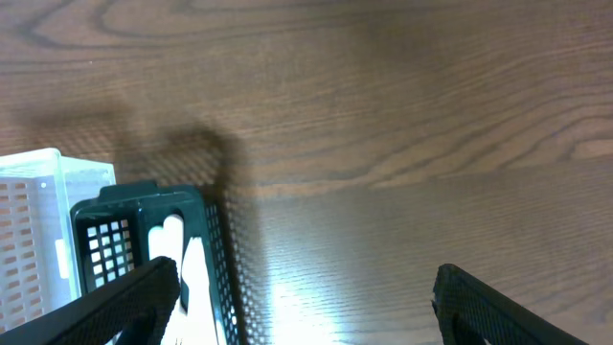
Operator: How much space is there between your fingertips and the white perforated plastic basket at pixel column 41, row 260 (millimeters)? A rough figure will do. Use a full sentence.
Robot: The white perforated plastic basket at pixel column 41, row 260 is located 416 mm from the end effector's fingertips.
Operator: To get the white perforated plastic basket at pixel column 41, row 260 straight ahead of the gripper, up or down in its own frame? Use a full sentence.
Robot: For pointing at the white perforated plastic basket at pixel column 41, row 260, the required vertical shift in gripper coordinates is down.
